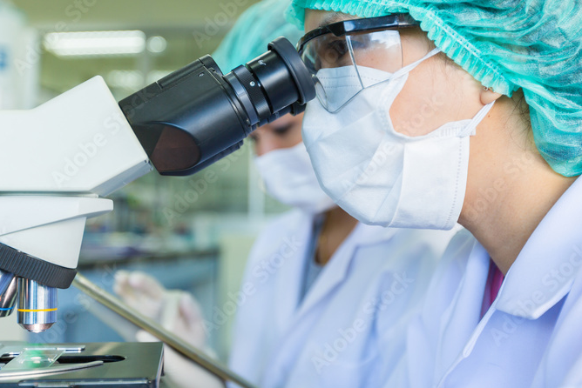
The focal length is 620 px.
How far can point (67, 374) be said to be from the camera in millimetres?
673

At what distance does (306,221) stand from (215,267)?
2801 millimetres

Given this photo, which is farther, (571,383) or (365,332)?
(365,332)

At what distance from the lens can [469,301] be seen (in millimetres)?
989

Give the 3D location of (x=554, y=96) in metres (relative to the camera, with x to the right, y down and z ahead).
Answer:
(0.35, -0.13, 0.82)

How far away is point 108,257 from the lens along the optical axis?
2.62m

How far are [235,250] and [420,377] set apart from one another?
10.6ft

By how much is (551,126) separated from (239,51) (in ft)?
3.05

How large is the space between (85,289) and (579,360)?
2.13 feet

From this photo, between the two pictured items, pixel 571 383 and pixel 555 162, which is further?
pixel 555 162

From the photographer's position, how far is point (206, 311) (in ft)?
14.4

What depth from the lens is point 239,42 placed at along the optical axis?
1568 mm

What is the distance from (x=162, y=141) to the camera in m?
0.68

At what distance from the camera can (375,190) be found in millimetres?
890

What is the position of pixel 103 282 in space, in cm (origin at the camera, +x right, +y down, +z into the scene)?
(-72, 34, 240)

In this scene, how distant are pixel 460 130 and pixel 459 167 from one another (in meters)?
0.05

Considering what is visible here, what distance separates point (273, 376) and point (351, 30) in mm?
938

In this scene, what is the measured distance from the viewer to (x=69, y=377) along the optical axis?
65cm

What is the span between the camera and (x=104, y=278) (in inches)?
94.8

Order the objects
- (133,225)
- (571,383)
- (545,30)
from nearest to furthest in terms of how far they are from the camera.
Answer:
1. (571,383)
2. (545,30)
3. (133,225)

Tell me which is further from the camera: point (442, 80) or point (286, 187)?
point (286, 187)

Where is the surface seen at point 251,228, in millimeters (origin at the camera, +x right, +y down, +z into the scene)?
(-332, 287, 5250)

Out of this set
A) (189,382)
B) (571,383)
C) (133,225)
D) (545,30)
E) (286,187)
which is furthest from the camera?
(133,225)
